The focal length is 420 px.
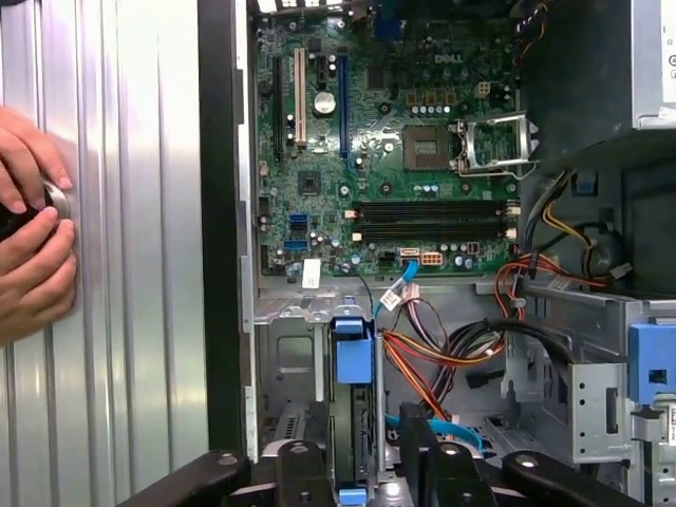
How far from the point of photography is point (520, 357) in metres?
0.354

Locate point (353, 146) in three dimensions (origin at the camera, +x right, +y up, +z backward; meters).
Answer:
(0.014, 0.105, -0.390)

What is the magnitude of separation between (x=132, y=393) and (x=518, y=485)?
0.405 meters

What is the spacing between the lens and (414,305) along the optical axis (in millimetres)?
387

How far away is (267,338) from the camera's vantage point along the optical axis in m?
0.407

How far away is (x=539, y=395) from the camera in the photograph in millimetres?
354

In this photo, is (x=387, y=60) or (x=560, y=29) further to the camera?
(x=387, y=60)

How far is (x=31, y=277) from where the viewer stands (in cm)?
36.8

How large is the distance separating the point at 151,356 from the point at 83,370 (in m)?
0.068

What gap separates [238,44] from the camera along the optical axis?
0.238 m

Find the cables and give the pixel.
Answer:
(431, 354)

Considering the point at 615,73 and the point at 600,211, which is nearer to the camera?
the point at 615,73

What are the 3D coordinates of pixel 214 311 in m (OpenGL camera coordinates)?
(-0.070, -0.029, -0.236)

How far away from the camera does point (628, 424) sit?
9.92 inches

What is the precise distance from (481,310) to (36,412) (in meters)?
0.449

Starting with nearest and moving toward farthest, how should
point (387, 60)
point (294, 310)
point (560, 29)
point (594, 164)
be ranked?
point (294, 310) < point (560, 29) < point (594, 164) < point (387, 60)

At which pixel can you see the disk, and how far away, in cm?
(354, 424), 25.9 cm

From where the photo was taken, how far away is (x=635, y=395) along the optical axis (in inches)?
9.63

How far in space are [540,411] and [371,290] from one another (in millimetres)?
182
